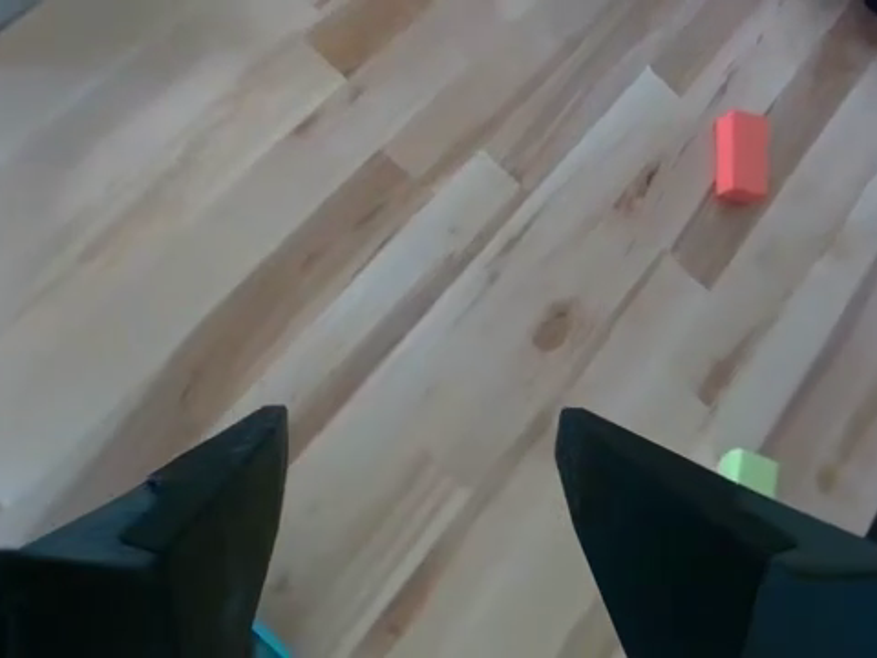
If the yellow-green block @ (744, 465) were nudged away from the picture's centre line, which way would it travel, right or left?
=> right
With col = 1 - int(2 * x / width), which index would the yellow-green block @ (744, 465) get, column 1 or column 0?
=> column 0
